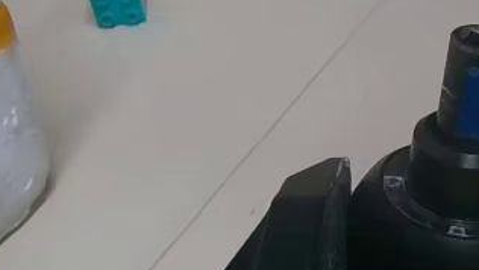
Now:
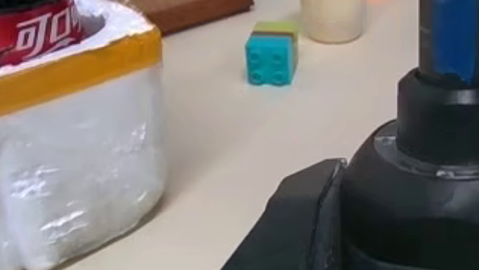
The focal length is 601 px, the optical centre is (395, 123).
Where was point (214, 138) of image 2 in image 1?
[81, 98]
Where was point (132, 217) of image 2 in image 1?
[23, 207]
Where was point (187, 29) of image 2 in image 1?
out of view
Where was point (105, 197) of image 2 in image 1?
out of view
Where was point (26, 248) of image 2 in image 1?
out of view
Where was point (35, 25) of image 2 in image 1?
out of view
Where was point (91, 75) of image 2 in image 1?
out of view
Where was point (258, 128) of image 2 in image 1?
[126, 77]
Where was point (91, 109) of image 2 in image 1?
out of view
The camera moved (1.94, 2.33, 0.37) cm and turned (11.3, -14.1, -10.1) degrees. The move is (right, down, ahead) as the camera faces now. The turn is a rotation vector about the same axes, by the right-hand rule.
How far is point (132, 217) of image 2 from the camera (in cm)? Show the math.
Match in image 1: (23, 207)
Lens distortion: too large to triangulate
Depth ≈ 29.0 cm
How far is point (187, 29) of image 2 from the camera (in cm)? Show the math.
Match in image 1: out of view, so can't triangulate
Depth ≈ 52.9 cm
